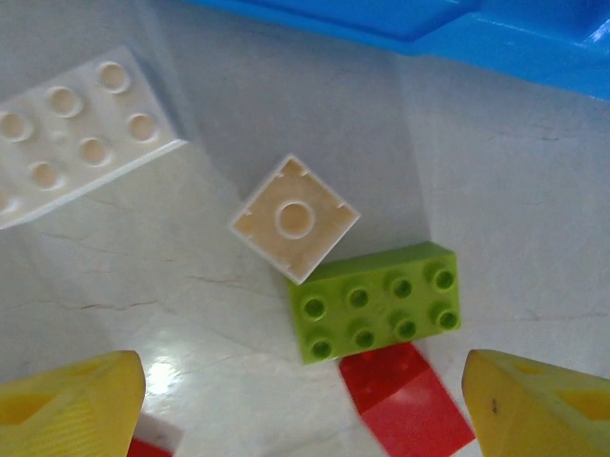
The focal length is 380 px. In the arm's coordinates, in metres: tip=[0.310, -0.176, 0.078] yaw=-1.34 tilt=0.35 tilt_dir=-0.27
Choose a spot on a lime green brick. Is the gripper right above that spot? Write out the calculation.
Lime green brick: at (376, 302)
Where the gripper would land: (275, 296)
Error right in the image ≈ 0.035 m
Error up in the image ≈ 0.003 m
Image right, in the arm's axes = (cos(yaw), sin(yaw)) = (cos(-1.34), sin(-1.34)) = (0.229, -0.973)
Image up, in the arm's axes = (-sin(yaw), cos(yaw)) = (0.973, 0.229)
Move = error right * image right + error up * image up = 0.035 * (0.229, -0.973) + 0.003 * (0.973, 0.229) = (0.011, -0.033) m
Goal = tip + move = (0.310, -0.176) + (0.011, -0.033) = (0.321, -0.209) m
Length of the move = sqrt(0.011^2 + (-0.033)^2) = 0.035 m
Lined up (within 0.02 m)? 0.035 >= 0.02, so no
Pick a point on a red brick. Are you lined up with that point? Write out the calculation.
Red brick: at (405, 400)
Where the gripper would land: (275, 296)
Error right in the image ≈ 0.042 m
Error up in the image ≈ -0.030 m
Image right, in the arm's axes = (cos(yaw), sin(yaw)) = (cos(-1.34), sin(-1.34)) = (0.229, -0.973)
Image up, in the arm's axes = (-sin(yaw), cos(yaw)) = (0.973, 0.229)
Move = error right * image right + error up * image up = 0.042 * (0.229, -0.973) + (-0.030) * (0.973, 0.229) = (-0.020, -0.048) m
Goal = tip + move = (0.310, -0.176) + (-0.020, -0.048) = (0.290, -0.224) m
Length of the move = sqrt((-0.020)^2 + (-0.048)^2) = 0.052 m
Lined up (within 0.02 m)? 0.052 >= 0.02, so no
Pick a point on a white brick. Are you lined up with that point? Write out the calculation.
White brick: at (81, 124)
Where the gripper would land: (275, 296)
Error right in the image ≈ -0.061 m
Error up in the image ≈ 0.065 m
Image right, in the arm's axes = (cos(yaw), sin(yaw)) = (cos(-1.34), sin(-1.34)) = (0.229, -0.973)
Image up, in the arm's axes = (-sin(yaw), cos(yaw)) = (0.973, 0.229)
Move = error right * image right + error up * image up = -0.061 * (0.229, -0.973) + 0.065 * (0.973, 0.229) = (0.049, 0.074) m
Goal = tip + move = (0.310, -0.176) + (0.049, 0.074) = (0.359, -0.102) m
Length of the move = sqrt(0.049^2 + 0.074^2) = 0.089 m
Lined up (within 0.02 m)? 0.089 >= 0.02, so no
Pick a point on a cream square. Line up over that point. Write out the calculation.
Cream square: at (294, 217)
Where the gripper would land: (275, 296)
Error right in the image ≈ 0.005 m
Error up in the image ≈ 0.035 m
Image right, in the arm's axes = (cos(yaw), sin(yaw)) = (cos(-1.34), sin(-1.34)) = (0.229, -0.973)
Image up, in the arm's axes = (-sin(yaw), cos(yaw)) = (0.973, 0.229)
Move = error right * image right + error up * image up = 0.005 * (0.229, -0.973) + 0.035 * (0.973, 0.229) = (0.035, 0.003) m
Goal = tip + move = (0.310, -0.176) + (0.035, 0.003) = (0.345, -0.173) m
Length of the move = sqrt(0.035^2 + 0.003^2) = 0.035 m
Already lined up (within 0.02 m)? 0.035 >= 0.02, so no
